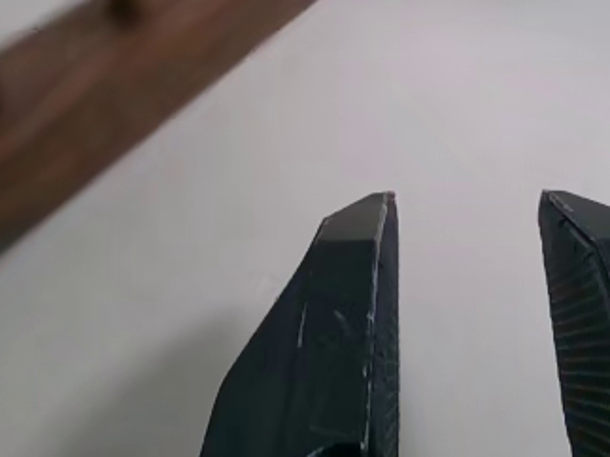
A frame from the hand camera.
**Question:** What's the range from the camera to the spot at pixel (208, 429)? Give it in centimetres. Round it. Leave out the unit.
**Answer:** 7

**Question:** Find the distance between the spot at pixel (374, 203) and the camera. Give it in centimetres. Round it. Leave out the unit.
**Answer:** 9

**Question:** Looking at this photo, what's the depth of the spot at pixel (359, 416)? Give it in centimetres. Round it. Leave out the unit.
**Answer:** 6

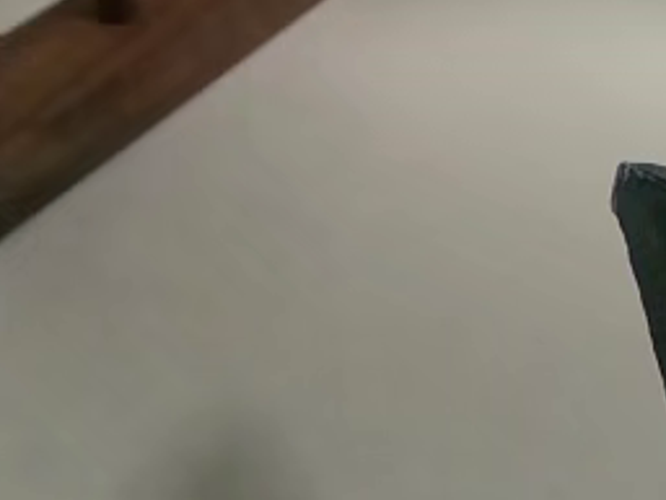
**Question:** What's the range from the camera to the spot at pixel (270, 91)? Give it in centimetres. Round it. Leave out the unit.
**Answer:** 19

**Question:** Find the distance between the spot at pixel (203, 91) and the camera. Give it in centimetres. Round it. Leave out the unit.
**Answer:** 19

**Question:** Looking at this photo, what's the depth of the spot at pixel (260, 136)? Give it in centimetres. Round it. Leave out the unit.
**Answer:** 18

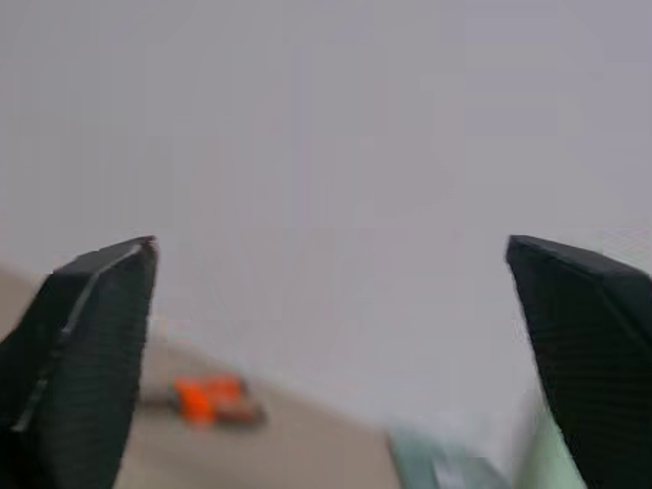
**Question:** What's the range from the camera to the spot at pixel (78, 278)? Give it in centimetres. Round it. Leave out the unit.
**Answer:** 7

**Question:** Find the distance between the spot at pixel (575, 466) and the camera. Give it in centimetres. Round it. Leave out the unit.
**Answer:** 9

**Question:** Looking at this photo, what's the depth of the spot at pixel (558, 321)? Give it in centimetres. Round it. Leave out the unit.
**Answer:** 9

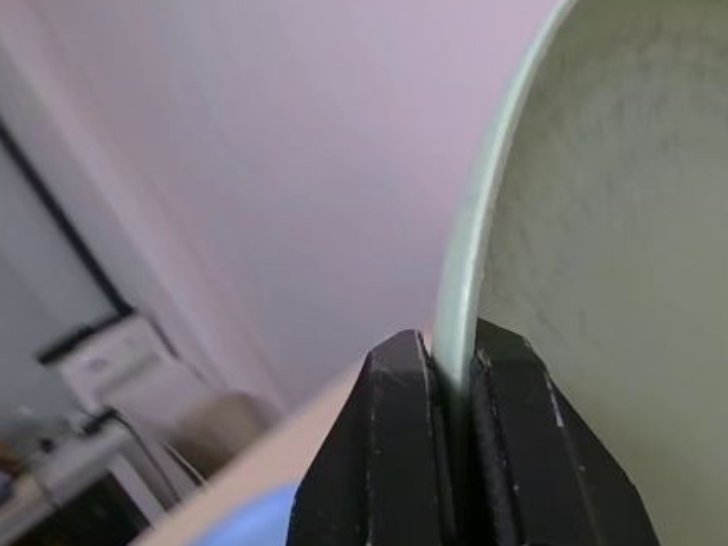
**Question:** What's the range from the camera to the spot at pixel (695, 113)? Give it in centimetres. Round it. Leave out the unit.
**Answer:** 15

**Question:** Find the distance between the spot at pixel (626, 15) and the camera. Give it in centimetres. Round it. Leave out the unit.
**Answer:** 13

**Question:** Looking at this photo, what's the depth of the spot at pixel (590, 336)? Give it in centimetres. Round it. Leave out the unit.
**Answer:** 12

